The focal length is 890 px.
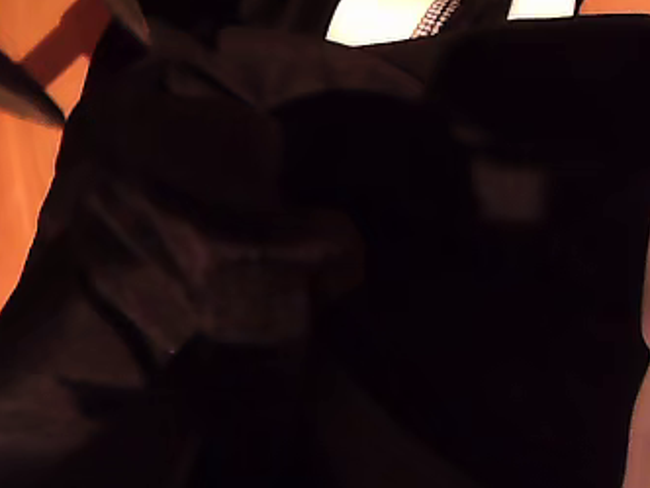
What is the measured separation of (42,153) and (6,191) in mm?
23

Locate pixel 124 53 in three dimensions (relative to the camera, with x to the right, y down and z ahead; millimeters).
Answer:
(-85, -81, 367)

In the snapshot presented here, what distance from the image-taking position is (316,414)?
0.10m

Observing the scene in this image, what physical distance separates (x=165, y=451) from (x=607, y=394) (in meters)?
0.20

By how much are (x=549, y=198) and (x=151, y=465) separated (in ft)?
0.69

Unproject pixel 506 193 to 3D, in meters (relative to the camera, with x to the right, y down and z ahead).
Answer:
(0.055, -0.016, 0.279)

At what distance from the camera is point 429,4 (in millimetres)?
308

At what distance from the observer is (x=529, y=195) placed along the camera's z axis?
278mm

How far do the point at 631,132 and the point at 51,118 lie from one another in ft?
0.56

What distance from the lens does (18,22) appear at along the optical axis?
1.294ft

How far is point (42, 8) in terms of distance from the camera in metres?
0.39

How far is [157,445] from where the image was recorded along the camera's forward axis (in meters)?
0.09

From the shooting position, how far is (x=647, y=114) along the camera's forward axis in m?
0.27

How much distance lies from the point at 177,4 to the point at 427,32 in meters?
0.11

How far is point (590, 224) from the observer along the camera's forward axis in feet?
0.91

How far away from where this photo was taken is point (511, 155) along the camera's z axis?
0.919 ft

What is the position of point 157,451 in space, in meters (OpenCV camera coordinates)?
(-0.017, 0.021, 0.091)
